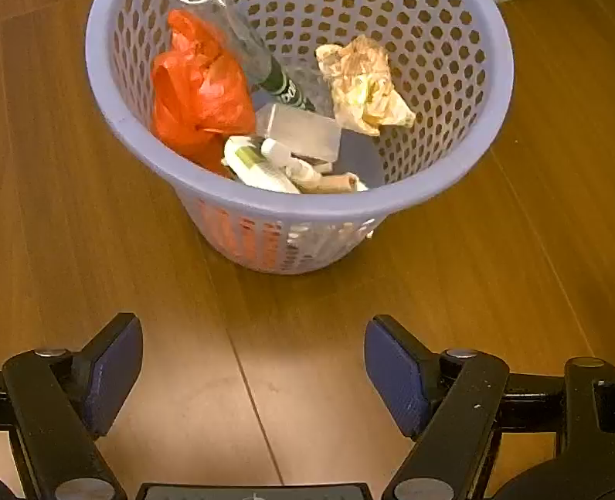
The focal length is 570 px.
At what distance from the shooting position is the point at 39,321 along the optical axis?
0.406 m

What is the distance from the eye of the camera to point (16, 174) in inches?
17.55

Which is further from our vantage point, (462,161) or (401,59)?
(401,59)

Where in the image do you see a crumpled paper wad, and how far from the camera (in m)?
(364,86), 0.387 m

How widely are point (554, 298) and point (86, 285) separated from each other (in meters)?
0.389

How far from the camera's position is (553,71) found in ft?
1.845

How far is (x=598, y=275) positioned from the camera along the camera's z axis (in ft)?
1.571

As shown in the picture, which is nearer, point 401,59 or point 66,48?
point 401,59

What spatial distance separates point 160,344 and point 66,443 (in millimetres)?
358

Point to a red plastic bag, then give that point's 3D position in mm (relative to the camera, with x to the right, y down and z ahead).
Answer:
(202, 90), at (-62, -94, 323)

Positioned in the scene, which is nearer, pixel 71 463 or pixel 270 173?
pixel 71 463

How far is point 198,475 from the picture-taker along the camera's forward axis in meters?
0.381

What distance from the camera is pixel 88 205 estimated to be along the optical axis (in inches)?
17.48

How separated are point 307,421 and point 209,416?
0.231ft

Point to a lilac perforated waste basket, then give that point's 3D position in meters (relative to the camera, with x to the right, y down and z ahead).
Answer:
(480, 56), at (0.106, -0.114, 0.319)

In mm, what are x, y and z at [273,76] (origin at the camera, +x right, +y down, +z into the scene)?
(-21, -111, 354)

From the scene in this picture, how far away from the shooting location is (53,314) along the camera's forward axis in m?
0.409

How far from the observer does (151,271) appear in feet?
1.416

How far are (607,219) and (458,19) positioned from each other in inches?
11.31

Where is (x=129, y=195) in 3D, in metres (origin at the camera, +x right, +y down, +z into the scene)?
(-0.146, -0.043, 0.451)
